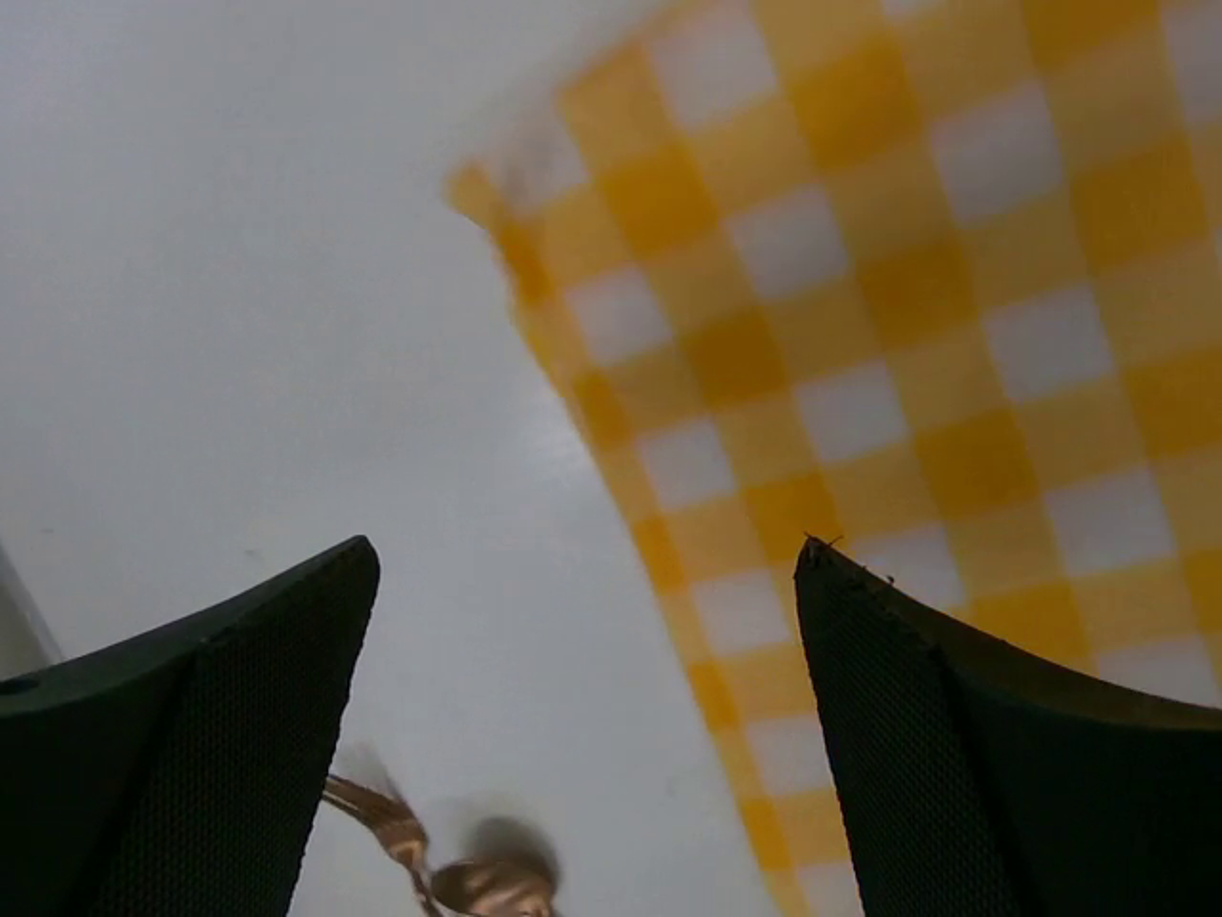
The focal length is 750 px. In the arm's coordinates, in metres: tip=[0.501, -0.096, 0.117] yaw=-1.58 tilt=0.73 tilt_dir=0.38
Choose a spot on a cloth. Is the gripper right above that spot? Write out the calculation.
Cloth: at (863, 266)
Going straight down, the gripper lands at: (689, 457)
Error right in the picture ~ 0.047 m
Error up in the picture ~ 0.057 m
Picture right, in the arm's axes = (cos(yaw), sin(yaw)) = (cos(-1.58), sin(-1.58)) = (-0.009, -1.000)
Picture up, in the arm's axes = (-sin(yaw), cos(yaw)) = (1.000, -0.009)
Move = error right * picture right + error up * picture up = 0.047 * (-0.009, -1.000) + 0.057 * (1.000, -0.009) = (0.057, -0.048) m
Target = tip + move = (0.501, -0.096) + (0.057, -0.048) = (0.558, -0.144) m
Length of the move = sqrt(0.057**2 + (-0.048)**2) = 0.075 m
Lined up (within 0.02 m)? 0.075 >= 0.02, so no
